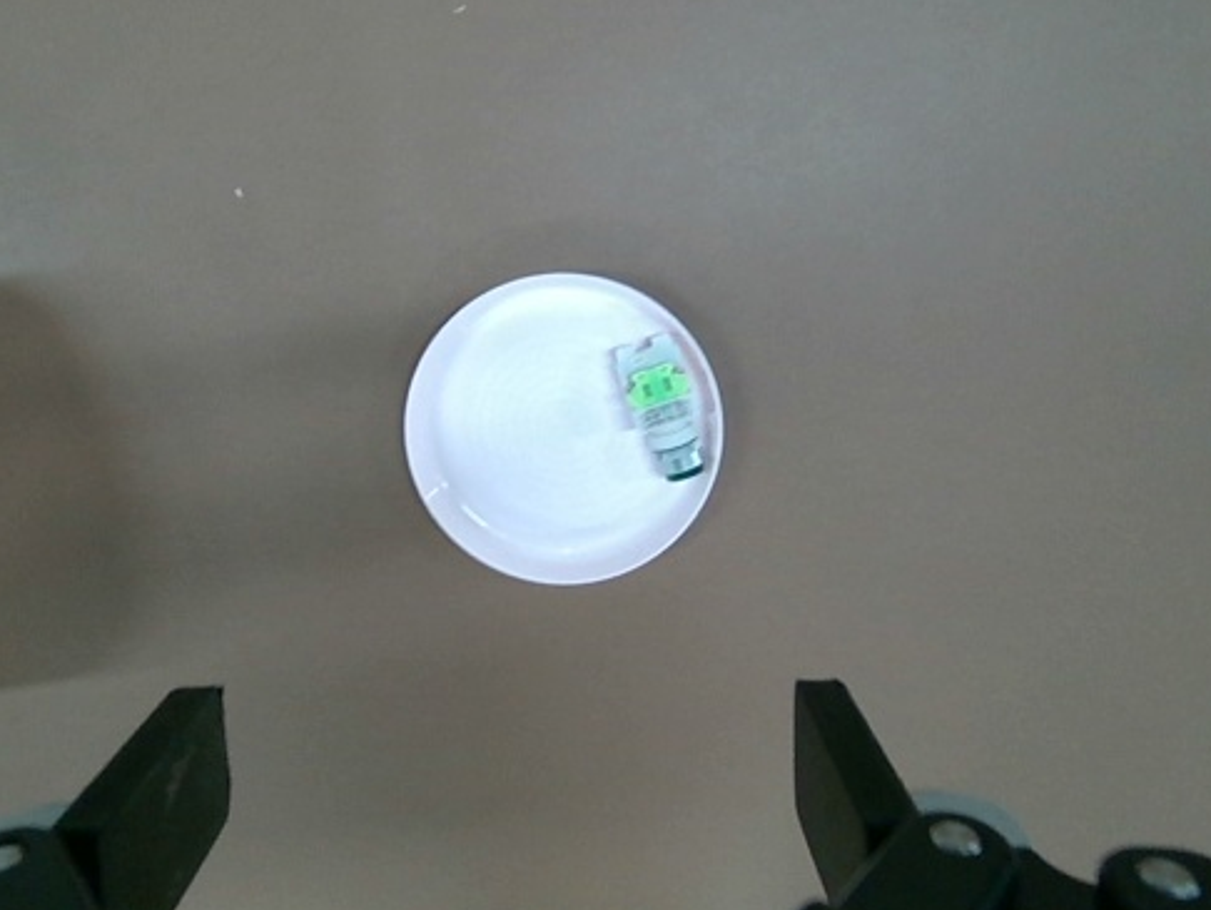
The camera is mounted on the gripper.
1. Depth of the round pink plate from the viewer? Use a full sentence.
The camera sees the round pink plate at a depth of 572 millimetres.
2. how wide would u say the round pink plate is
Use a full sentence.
The round pink plate measures 186 millimetres across.
